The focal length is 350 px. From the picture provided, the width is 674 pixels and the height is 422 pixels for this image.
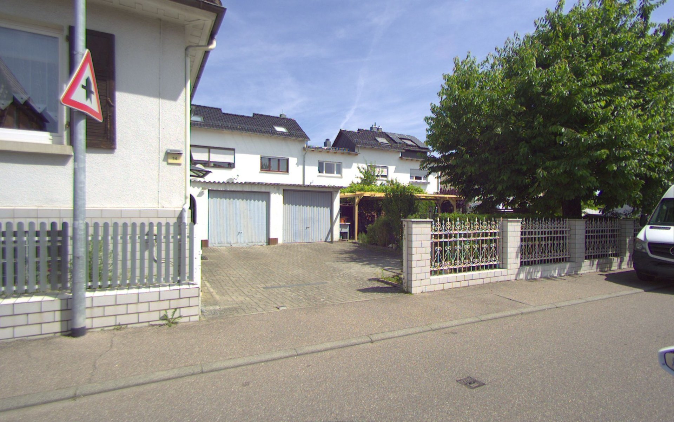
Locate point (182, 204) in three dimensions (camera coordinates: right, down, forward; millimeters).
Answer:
(-2624, -136, 5754)

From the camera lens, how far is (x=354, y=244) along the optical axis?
14395 mm

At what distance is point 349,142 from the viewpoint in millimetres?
33104

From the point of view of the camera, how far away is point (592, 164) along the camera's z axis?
9570 millimetres

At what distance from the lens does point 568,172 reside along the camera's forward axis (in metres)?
9.05

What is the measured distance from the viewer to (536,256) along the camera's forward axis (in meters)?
8.94

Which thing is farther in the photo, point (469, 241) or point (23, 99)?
point (469, 241)

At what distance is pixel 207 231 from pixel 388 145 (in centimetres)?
2400

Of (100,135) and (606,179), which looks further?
(606,179)

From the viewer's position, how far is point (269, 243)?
1469 cm

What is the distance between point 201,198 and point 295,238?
4285 mm

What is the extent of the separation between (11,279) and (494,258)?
28.8ft

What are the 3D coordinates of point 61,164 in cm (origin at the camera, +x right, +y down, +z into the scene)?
(-400, -68, 499)

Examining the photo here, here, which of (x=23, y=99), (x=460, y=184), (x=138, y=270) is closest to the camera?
(x=138, y=270)

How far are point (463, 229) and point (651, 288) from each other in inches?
173

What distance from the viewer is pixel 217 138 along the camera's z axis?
2664 cm

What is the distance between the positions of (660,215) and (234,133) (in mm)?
25364

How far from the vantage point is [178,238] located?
4765 mm

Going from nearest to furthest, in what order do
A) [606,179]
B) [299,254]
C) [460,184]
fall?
[606,179], [299,254], [460,184]

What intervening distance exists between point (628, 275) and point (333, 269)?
7730 millimetres

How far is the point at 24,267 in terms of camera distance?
4.71m

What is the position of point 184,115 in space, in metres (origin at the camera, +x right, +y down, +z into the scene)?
(-2.61, -1.58, 5.82)

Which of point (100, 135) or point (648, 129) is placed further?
point (648, 129)
